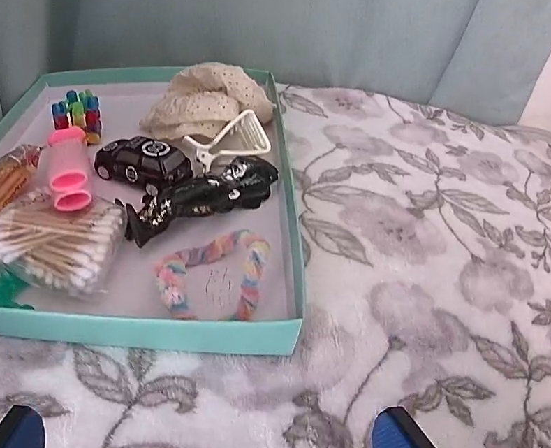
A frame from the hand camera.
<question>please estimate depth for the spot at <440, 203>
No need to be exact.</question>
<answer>Approximately 32cm.</answer>
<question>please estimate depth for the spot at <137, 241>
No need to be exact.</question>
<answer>Approximately 22cm.</answer>
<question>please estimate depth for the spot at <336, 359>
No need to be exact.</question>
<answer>Approximately 20cm.</answer>
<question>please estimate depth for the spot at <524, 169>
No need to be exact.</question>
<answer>Approximately 39cm.</answer>
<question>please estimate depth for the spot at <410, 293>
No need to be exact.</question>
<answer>Approximately 24cm.</answer>
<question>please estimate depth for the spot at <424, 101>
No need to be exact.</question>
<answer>Approximately 45cm.</answer>
